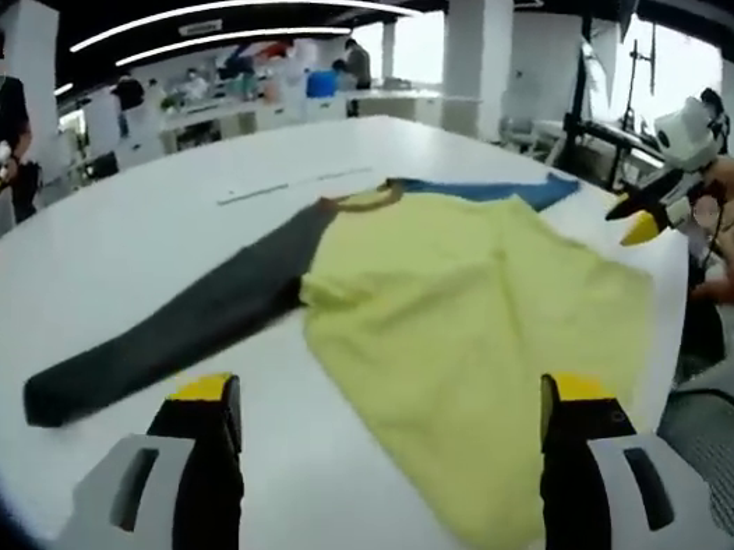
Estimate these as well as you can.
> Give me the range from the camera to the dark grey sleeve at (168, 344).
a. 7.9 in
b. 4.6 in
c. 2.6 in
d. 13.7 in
a
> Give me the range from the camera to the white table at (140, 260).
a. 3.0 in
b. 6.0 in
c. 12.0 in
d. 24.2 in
c
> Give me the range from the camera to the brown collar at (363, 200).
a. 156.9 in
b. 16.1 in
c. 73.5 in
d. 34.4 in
b
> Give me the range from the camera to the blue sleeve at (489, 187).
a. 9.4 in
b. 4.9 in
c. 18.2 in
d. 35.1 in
c
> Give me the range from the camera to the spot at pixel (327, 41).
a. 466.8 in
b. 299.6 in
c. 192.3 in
c
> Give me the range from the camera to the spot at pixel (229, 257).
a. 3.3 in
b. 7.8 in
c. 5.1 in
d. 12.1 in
d
